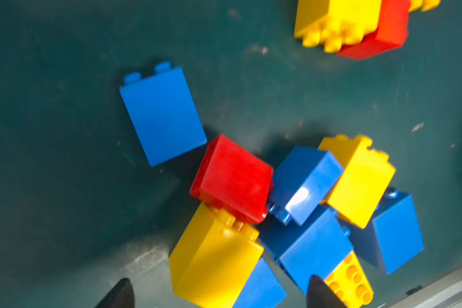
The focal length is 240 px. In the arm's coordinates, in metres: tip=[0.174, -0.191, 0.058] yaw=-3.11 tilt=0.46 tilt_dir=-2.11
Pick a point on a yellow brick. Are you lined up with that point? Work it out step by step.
Yellow brick: pixel (214, 266)
Spot straight below the gripper: (206, 252)
Gap right in the image ≈ 0.004 m
Gap up in the image ≈ -0.007 m
Image right, in the arm's axes = (cos(yaw), sin(yaw)) = (cos(-3.11), sin(-3.11)) = (-1.000, -0.032)
Image up, in the arm's axes = (-sin(yaw), cos(yaw)) = (0.032, -1.000)
Move = gap right × image right + gap up × image up = 0.004 × (-1.000, -0.032) + (-0.007) × (0.032, -1.000) = (-0.004, 0.007) m
Goal = tip + move = (0.174, -0.191) + (-0.004, 0.007) = (0.170, -0.184) m
Distance to move = √((-0.004)² + 0.007²) = 0.008 m
Lined up (within 0.02 m)? 0.008 < 0.02, so yes
